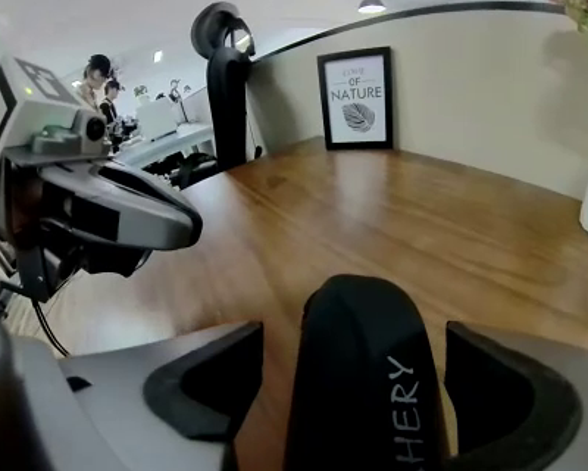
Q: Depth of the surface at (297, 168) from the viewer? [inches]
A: Maybe 16.7in.
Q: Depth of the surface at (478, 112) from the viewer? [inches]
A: Maybe 9.2in.
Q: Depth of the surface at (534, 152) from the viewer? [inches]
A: Maybe 7.3in.
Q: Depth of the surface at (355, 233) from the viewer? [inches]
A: Maybe 9.1in.
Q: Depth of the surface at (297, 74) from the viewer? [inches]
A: Maybe 21.6in.
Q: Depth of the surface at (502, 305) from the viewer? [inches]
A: Maybe 4.6in.
